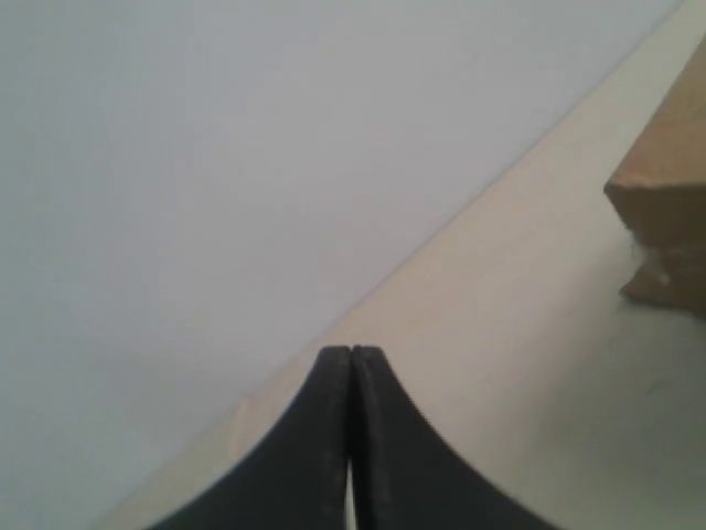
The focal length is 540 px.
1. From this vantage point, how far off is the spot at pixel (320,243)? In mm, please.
~687 millimeters.
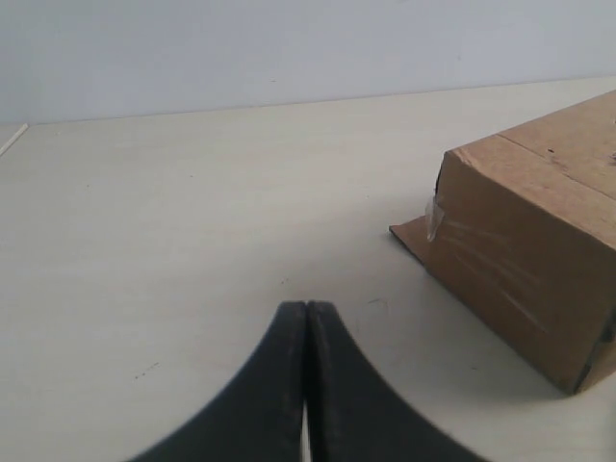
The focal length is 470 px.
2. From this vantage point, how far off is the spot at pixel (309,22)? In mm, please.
~606 millimeters.
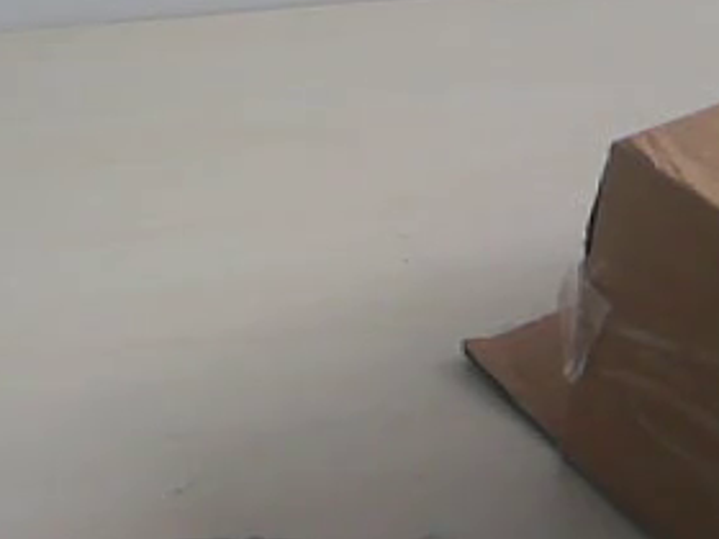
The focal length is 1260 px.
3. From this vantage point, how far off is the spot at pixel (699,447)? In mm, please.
~325 millimeters.
